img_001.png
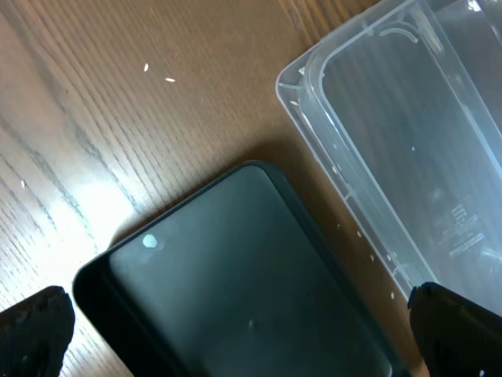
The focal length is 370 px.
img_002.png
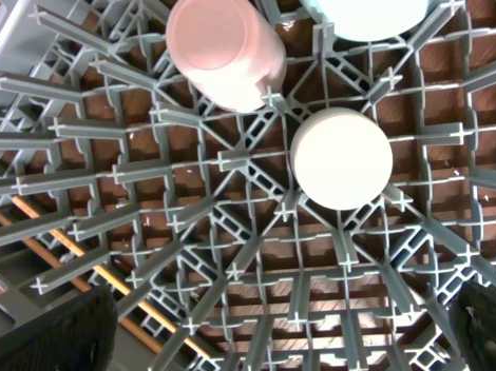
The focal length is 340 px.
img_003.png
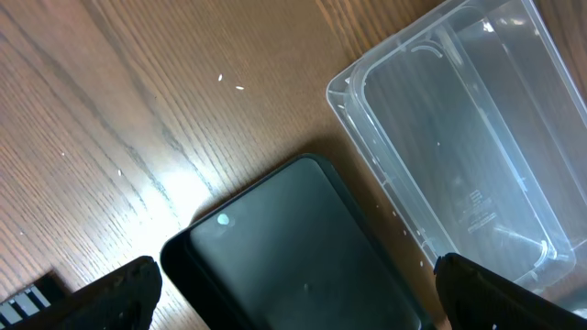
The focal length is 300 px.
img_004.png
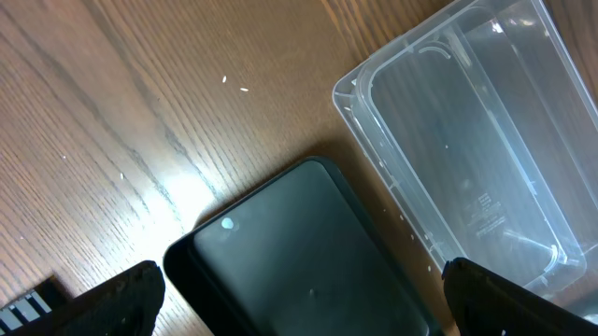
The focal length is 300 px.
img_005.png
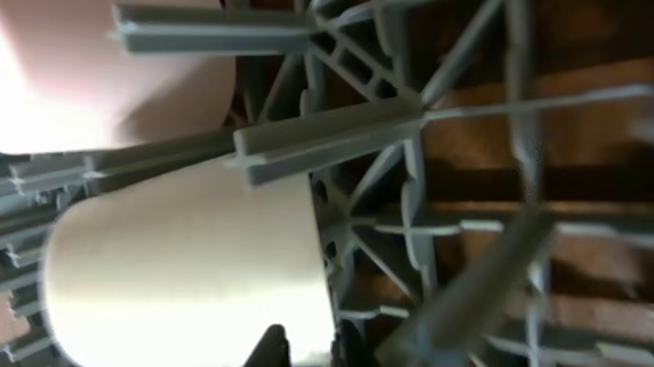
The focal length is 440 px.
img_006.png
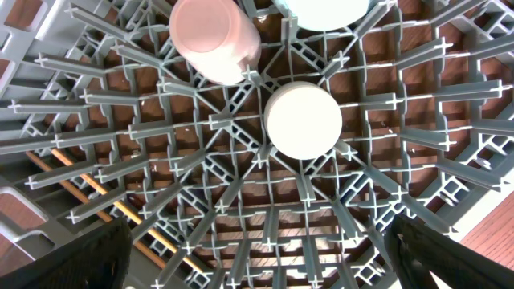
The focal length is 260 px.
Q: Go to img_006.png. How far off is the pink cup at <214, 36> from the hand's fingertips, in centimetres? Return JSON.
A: {"answer_cm": 15.4}
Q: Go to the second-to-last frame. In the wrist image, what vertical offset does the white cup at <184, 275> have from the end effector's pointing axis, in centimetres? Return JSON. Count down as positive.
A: {"down_cm": -0.4}
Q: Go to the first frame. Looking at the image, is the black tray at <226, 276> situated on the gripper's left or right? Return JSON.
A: {"answer": "left"}
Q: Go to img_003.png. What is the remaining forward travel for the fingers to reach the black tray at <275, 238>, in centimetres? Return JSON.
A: {"answer_cm": 18.5}
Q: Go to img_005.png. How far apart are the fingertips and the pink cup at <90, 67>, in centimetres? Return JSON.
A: {"answer_cm": 11.2}
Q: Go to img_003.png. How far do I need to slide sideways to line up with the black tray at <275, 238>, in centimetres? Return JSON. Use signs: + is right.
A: {"right_cm": -2.2}
